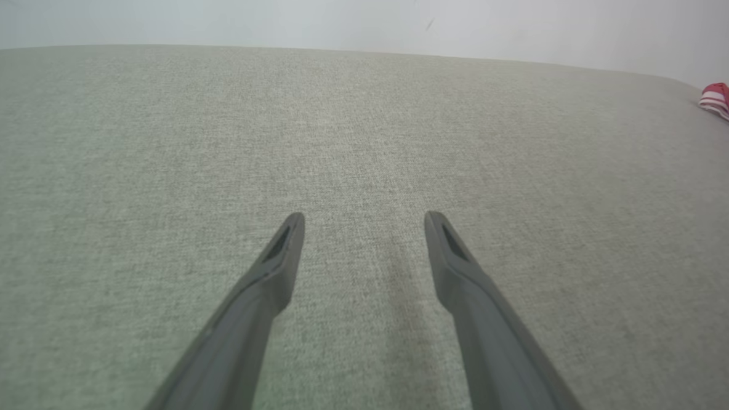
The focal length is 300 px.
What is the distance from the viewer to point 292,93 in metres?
0.212

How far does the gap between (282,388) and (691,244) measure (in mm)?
225

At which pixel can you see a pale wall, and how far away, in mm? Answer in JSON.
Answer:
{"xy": [361, 9], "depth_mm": 458}

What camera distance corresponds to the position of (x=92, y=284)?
0.102 metres

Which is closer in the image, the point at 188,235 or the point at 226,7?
the point at 188,235

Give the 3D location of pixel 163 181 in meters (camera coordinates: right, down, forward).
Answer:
(-0.095, -0.011, 0.138)

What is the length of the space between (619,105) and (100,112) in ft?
1.413

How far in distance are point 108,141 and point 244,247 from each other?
0.108m

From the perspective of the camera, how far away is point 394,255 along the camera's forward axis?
12.7 cm

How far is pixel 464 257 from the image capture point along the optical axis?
0.085 m

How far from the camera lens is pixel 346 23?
46.5cm

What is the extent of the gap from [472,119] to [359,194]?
0.122 m

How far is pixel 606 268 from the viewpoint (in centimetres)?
14.0

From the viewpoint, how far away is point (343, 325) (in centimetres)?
10.6

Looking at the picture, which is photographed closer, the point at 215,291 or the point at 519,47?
the point at 215,291

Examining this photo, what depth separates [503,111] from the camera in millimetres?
235

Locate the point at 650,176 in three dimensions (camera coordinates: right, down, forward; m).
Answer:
(0.198, -0.020, 0.198)

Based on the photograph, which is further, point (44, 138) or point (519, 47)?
point (519, 47)
